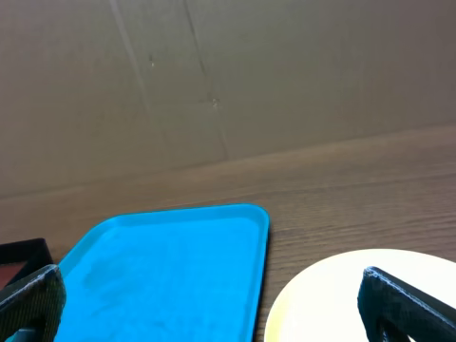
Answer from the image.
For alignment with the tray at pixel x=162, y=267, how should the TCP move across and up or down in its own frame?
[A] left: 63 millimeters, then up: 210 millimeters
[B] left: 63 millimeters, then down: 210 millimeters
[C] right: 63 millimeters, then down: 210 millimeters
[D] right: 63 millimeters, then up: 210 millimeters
B
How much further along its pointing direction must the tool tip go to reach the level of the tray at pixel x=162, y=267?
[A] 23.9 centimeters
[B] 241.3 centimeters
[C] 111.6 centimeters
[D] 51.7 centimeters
A
